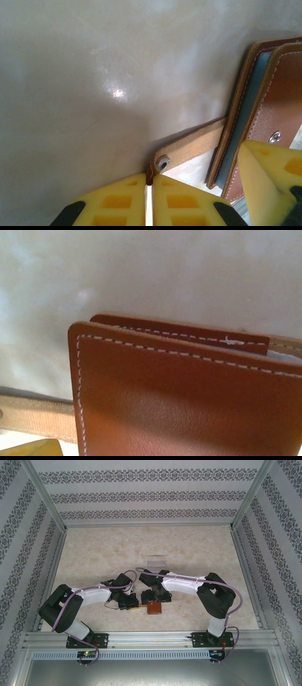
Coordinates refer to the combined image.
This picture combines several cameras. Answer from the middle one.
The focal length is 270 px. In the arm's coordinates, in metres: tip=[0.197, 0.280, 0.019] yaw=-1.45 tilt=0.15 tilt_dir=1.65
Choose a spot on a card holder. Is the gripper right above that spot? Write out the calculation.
Card holder: at (197, 409)
Spot straight below the gripper: (192, 451)
Offset right in the image ~ 0.003 m
Offset up in the image ~ 0.025 m
Image right, in the arm's axes = (cos(yaw), sin(yaw)) = (cos(-1.45), sin(-1.45)) = (0.121, -0.993)
Image up, in the arm's axes = (-sin(yaw), cos(yaw)) = (0.993, 0.121)
Move = offset right * image right + offset up * image up = 0.003 * (0.121, -0.993) + 0.025 * (0.993, 0.121) = (0.025, 0.000) m
New position = tip + move = (0.197, 0.280) + (0.025, 0.000) = (0.222, 0.280) m
Length of the move = sqrt(0.025**2 + 0.000**2) = 0.025 m
Lined up (within 0.02 m)? 0.025 >= 0.02, so no
